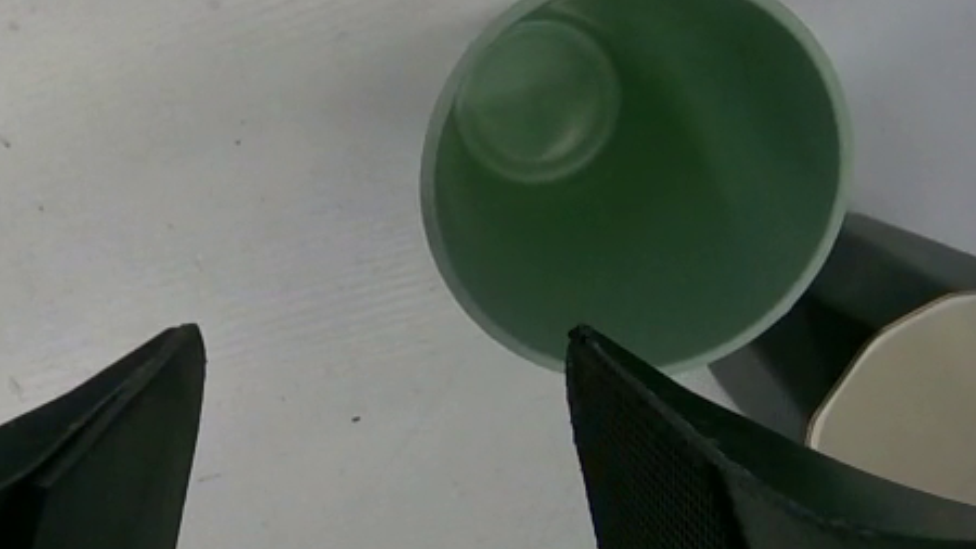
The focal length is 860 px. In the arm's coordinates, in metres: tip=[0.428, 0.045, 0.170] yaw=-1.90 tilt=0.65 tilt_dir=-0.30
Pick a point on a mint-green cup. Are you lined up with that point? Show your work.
Mint-green cup: at (636, 161)
Going straight down, the gripper lands at: (393, 169)
Offset right in the picture ~ 0.078 m
Offset up in the picture ~ 0.008 m
Picture right, in the arm's axes = (cos(yaw), sin(yaw)) = (cos(-1.90), sin(-1.90)) = (-0.323, -0.946)
Picture up, in the arm's axes = (-sin(yaw), cos(yaw)) = (0.946, -0.323)
Move = offset right * picture right + offset up * picture up = 0.078 * (-0.323, -0.946) + 0.008 * (0.946, -0.323) = (-0.018, -0.076) m
Target = tip + move = (0.428, 0.045) + (-0.018, -0.076) = (0.410, -0.031) m
Distance to move = sqrt((-0.018)**2 + (-0.076)**2) = 0.078 m
Lined up (within 0.02 m)? 0.078 >= 0.02, so no
